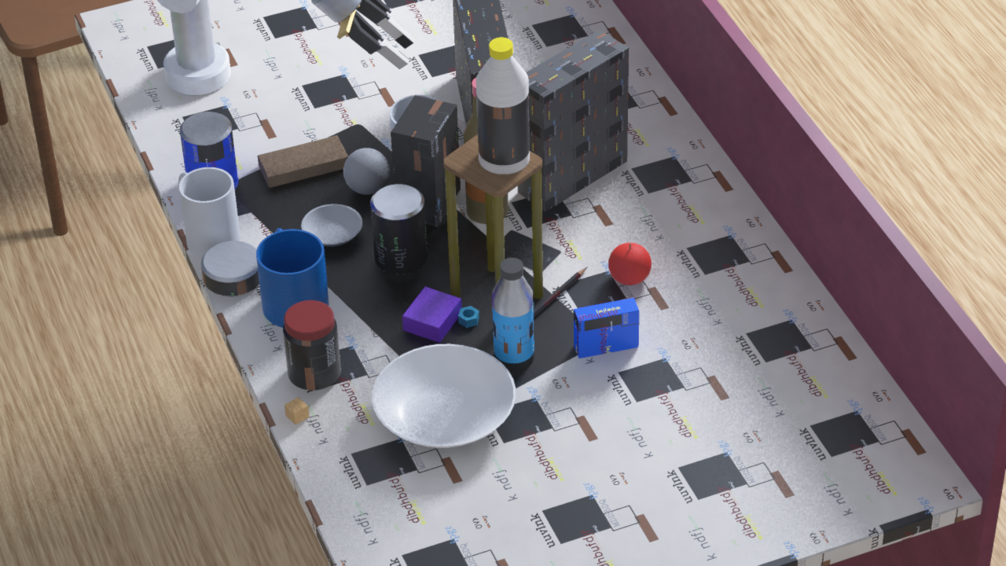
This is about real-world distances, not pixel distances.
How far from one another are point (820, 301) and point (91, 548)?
4.837 feet

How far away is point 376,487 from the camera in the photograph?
10.680ft

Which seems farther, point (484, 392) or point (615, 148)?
point (615, 148)

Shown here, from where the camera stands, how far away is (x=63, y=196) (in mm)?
5016

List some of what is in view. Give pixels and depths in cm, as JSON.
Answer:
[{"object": "bottle", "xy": [513, 317], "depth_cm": 333.8}, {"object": "bowl", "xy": [332, 224], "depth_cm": 362.6}]

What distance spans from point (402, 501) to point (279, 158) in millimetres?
687

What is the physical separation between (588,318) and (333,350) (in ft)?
1.11

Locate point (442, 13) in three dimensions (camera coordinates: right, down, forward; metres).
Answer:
(-0.094, -0.422, 3.996)

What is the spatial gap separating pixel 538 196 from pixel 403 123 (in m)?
0.27

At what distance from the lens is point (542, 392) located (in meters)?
3.38

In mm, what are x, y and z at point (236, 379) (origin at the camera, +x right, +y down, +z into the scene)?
(-483, 175, 4628)

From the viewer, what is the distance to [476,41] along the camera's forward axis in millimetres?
3664

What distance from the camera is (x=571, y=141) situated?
3.60 metres

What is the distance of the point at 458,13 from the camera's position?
12.182 ft

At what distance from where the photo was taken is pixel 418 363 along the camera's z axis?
3.39 metres

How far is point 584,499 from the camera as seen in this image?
10.606 feet

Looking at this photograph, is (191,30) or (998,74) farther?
(998,74)
